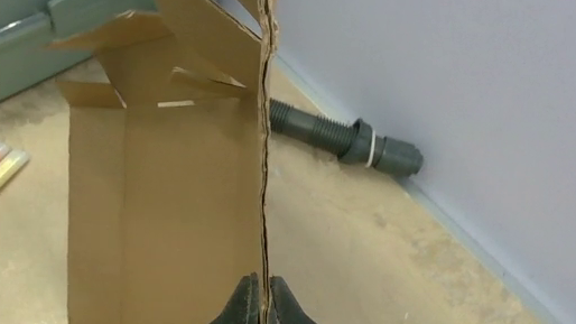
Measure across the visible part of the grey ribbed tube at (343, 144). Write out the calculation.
Real size ≈ 5.3 cm
Opposite edges: (339, 160), (349, 124)
Size in pixels = √((349 - 339)² + (160 - 124)²) = 37 px
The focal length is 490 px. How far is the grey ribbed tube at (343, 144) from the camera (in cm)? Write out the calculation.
Depth = focal length · real size / size in pixels = 490 · 5.3 / 37 = 70.2 cm
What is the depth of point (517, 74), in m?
0.553
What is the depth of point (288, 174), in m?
0.699
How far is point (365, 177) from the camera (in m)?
0.718
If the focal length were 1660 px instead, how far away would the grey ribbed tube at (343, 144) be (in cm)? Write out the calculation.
Depth = focal length · real size / size in pixels = 1660 · 5.3 / 37 = 237.8 cm
